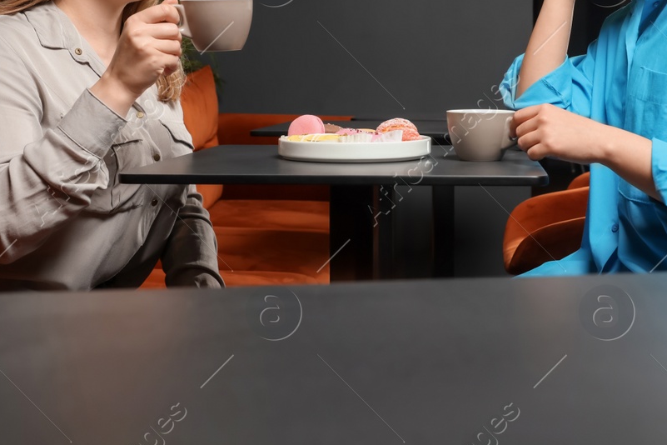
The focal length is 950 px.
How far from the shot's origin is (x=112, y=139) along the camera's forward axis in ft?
4.27

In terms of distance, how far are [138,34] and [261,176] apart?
0.80 feet

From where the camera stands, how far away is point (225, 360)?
1.84 ft

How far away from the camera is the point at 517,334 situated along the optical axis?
58 cm

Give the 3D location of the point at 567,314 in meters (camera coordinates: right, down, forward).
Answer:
(0.15, 0.06, 0.62)

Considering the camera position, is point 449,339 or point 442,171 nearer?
point 449,339

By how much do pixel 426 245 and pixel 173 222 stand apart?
2.05m

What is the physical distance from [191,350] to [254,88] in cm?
464

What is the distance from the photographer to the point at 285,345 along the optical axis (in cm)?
59

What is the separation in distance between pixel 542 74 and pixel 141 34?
32.0 inches

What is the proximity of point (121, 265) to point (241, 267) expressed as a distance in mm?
898

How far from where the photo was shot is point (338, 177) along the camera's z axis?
1.21m

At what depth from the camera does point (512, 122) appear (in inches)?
52.3

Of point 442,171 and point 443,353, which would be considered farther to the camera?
point 442,171

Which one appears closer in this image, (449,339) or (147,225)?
(449,339)

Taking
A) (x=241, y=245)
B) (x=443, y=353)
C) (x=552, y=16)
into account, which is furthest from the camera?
(x=241, y=245)

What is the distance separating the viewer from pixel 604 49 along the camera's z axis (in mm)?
1654

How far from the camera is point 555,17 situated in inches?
68.7

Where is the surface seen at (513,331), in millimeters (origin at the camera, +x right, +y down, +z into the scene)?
(112, 68, 590)

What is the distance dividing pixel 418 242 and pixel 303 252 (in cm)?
109

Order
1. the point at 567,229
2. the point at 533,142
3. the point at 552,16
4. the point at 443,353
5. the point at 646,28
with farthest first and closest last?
the point at 567,229, the point at 552,16, the point at 646,28, the point at 533,142, the point at 443,353

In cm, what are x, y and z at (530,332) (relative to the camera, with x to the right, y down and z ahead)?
(12, 7, 59)

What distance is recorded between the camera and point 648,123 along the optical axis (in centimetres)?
139
